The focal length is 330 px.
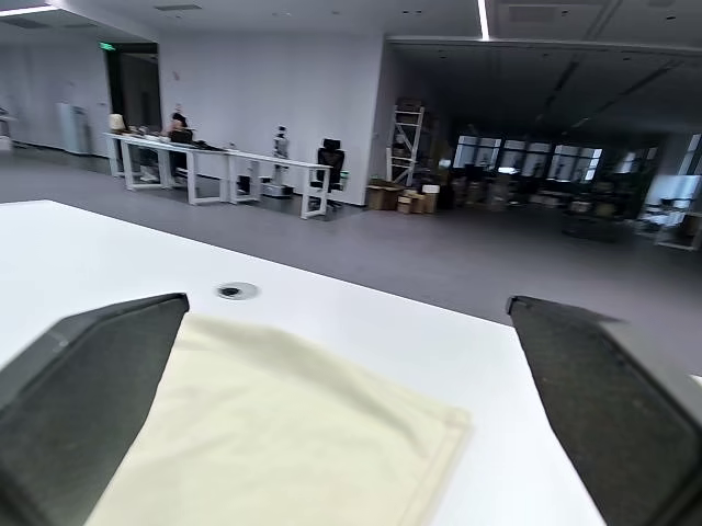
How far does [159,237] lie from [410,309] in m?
0.51

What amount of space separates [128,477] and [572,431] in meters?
0.24

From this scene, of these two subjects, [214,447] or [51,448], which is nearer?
[51,448]

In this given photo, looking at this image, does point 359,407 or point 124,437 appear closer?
point 124,437

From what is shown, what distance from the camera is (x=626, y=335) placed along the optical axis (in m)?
0.06

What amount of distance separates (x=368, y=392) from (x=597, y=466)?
241 millimetres

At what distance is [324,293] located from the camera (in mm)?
491

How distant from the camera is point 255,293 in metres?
0.47

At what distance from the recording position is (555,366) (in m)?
0.07

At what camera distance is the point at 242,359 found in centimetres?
31.8

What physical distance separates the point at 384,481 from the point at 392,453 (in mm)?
23

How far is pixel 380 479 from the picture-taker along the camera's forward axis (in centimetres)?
21.6

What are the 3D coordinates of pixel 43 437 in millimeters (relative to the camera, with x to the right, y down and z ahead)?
(-44, 23, 47)

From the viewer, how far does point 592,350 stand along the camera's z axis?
63mm

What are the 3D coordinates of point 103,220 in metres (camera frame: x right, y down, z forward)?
(-0.531, -0.128, 0.722)

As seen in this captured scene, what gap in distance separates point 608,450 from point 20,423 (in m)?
0.09

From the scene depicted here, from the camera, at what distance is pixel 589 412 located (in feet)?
0.21

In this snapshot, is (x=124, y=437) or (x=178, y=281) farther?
(x=178, y=281)

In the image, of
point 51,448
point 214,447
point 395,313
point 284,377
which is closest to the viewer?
point 51,448

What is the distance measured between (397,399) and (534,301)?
0.22 metres

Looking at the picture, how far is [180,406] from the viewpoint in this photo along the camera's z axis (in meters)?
0.26

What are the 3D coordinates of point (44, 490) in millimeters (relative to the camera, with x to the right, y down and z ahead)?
(-44, 30, 47)

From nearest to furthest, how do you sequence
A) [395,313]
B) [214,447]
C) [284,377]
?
[214,447]
[284,377]
[395,313]
